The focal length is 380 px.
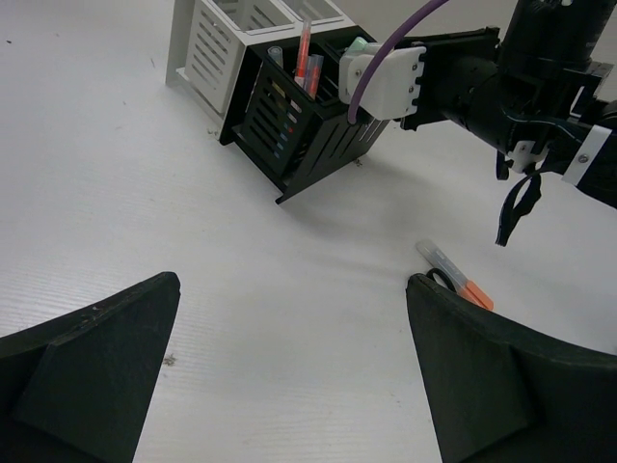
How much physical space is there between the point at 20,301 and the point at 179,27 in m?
0.312

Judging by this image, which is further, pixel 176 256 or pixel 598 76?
pixel 176 256

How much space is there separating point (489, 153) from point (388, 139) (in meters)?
0.226

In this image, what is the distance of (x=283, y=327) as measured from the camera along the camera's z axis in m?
0.352

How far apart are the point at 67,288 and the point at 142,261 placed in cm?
6.1

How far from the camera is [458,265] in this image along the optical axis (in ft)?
1.606

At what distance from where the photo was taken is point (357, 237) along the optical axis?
449 millimetres

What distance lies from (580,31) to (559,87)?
0.033m

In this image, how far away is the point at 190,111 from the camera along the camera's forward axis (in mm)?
460

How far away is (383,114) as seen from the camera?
0.337 metres

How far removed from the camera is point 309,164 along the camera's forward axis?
0.395 metres

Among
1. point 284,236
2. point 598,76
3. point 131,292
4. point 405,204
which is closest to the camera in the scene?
point 131,292

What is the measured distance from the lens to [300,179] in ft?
1.366

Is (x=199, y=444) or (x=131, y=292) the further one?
(x=199, y=444)

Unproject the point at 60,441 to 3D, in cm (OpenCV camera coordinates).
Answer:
(-5.2, 4.3, 7.9)

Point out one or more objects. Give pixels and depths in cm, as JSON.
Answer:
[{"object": "black cup", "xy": [300, 126], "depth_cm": 36.2}, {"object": "orange pen", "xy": [453, 275], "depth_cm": 46.7}]

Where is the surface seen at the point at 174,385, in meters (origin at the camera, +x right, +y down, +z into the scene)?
(-0.101, 0.115, 0.292)

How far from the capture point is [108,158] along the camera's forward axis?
381 millimetres
